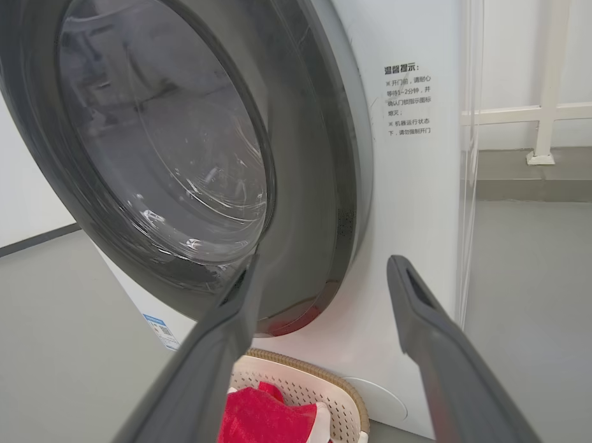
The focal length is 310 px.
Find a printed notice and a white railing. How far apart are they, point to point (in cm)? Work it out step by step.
Printed notice: pixel (408, 82), depth: about 20.8 cm
White railing: pixel (552, 111), depth: about 87.9 cm
Offset across the image: about 65.8 cm
Depth offset = 87.9 - 20.8 = 67.1 cm
Straight-line distance = sqrt(offset across the image^2 + depth offset^2) = sqrt(65.8^2 + 67.1^2) = 94.0 cm
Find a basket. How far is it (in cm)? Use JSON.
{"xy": [308, 384], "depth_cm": 44.8}
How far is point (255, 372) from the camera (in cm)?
49.7
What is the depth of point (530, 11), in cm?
85.2
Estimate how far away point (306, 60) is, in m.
0.189
